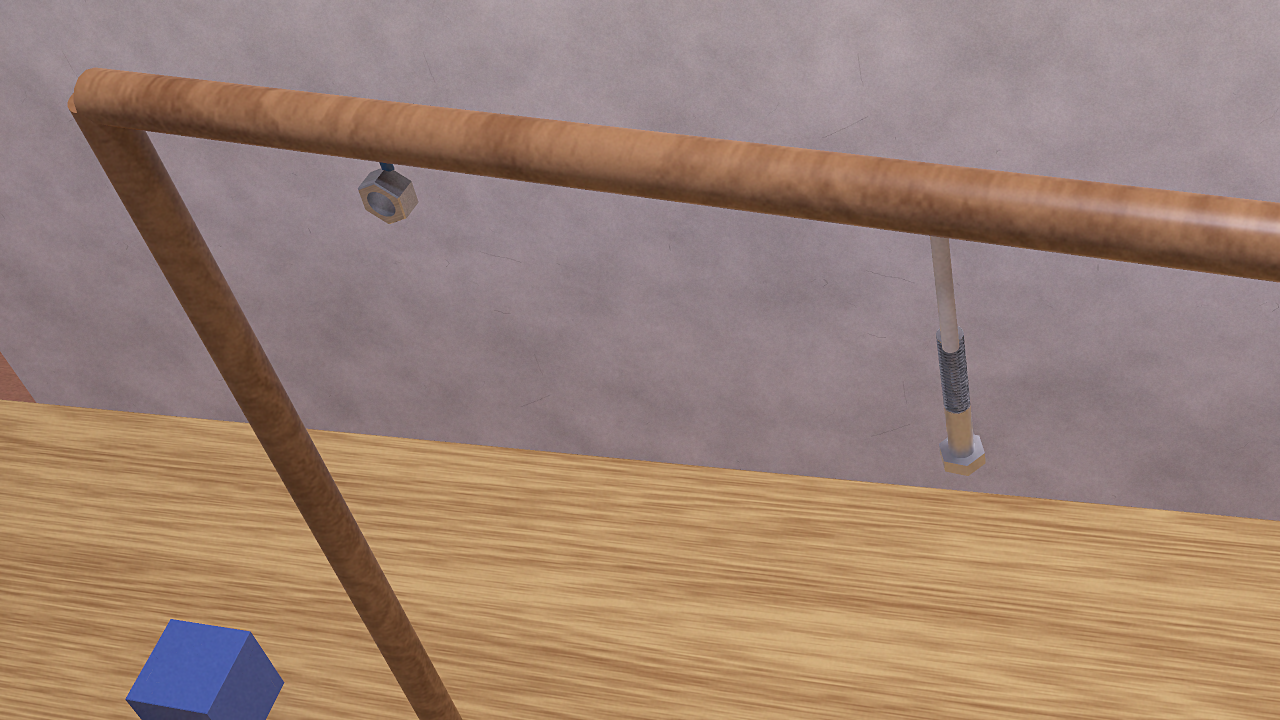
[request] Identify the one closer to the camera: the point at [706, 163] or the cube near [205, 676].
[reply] It's the point at [706, 163].
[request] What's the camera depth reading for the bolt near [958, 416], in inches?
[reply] About 11.8 inches.
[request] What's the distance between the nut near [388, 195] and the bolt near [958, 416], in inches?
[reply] It's about 4.6 inches.
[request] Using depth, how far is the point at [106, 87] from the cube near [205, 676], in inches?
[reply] ~16.0 inches
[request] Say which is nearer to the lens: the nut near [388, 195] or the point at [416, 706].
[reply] the nut near [388, 195]
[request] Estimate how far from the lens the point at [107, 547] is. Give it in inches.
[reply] Roughly 31.6 inches.
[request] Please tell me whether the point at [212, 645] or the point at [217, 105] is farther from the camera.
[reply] Probably the point at [212, 645].
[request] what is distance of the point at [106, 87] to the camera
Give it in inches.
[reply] Maybe 12.9 inches.
